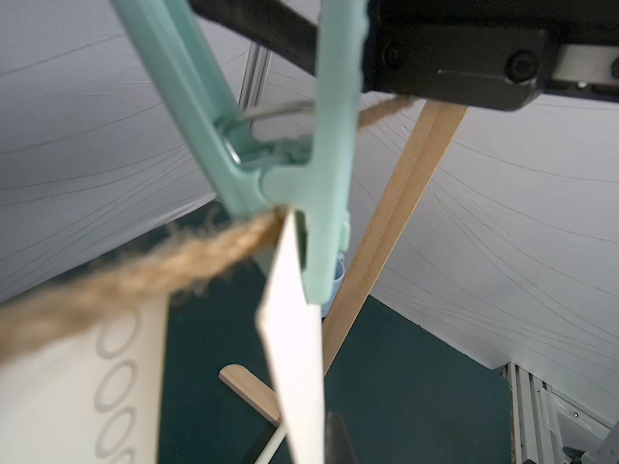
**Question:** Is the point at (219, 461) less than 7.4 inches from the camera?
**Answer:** Nope.

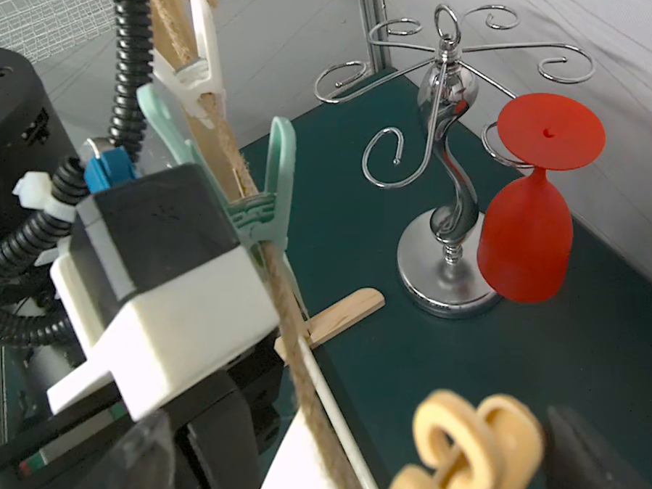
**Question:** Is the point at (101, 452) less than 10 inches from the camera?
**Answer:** Yep.

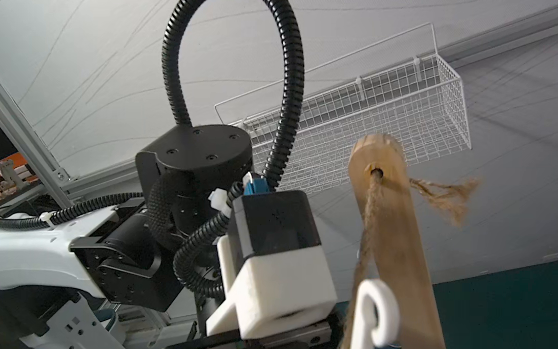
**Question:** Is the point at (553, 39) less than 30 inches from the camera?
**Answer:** Yep.

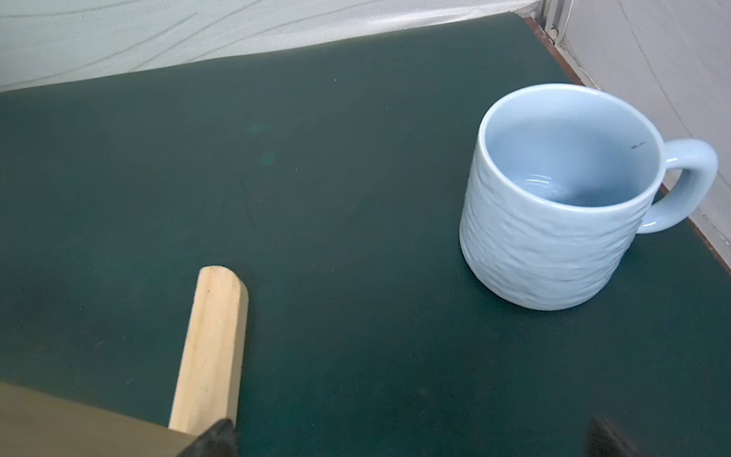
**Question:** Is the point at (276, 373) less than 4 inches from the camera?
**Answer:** Nope.

